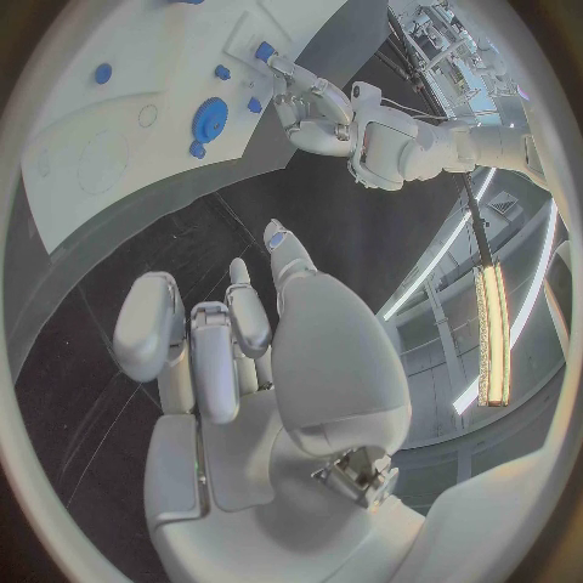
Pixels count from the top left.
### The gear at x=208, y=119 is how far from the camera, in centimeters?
~16.4 cm.

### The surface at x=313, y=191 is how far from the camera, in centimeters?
~87.8 cm.

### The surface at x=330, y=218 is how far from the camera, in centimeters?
~93.6 cm.

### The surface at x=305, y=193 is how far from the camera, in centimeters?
~88.6 cm.

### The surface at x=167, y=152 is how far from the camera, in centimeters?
~15.9 cm.

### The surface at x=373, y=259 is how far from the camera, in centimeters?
~102.2 cm.

